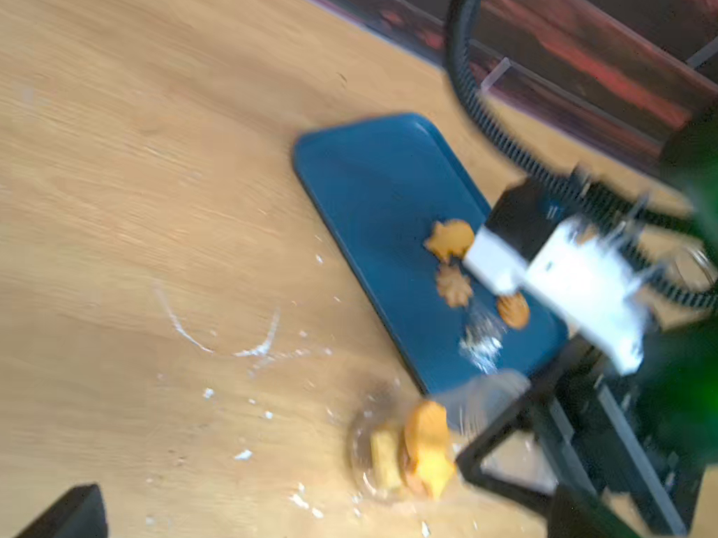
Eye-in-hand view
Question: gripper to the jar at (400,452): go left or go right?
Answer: Hmm, right.

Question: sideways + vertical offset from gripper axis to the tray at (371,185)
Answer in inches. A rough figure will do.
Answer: The gripper should go 2 inches to the right and 3 inches down.

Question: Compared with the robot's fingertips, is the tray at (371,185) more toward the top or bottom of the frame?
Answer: The tray at (371,185) is closer to the top edge than the robot's fingertips.

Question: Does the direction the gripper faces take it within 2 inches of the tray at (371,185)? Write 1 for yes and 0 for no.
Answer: 0

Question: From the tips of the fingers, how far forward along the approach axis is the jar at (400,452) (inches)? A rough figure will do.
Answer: 6 inches more.

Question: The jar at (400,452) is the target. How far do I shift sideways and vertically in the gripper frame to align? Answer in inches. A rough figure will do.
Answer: To center the jar at (400,452) on the tool axis, the gripper moves 2 inches to the right and 7 inches down.

